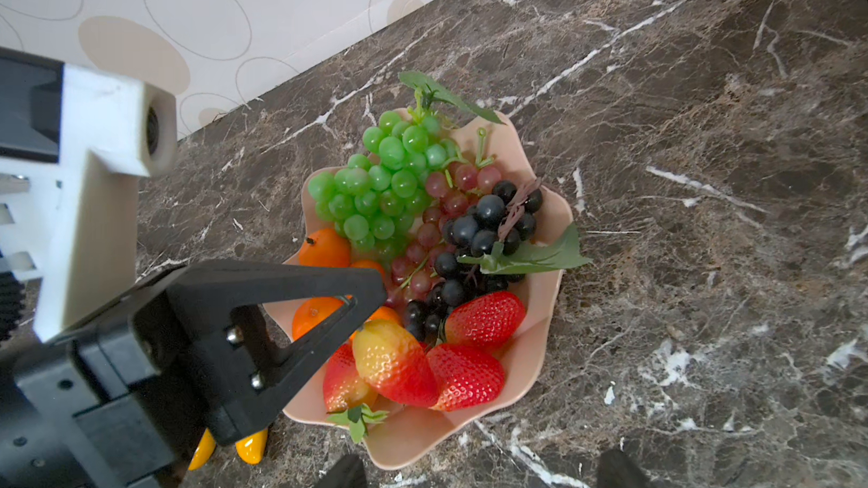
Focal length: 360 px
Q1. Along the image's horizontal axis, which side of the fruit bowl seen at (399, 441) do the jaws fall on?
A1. right

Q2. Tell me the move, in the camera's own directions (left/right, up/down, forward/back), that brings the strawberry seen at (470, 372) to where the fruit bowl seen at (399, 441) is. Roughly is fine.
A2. left 2in, down 2in, forward 1in

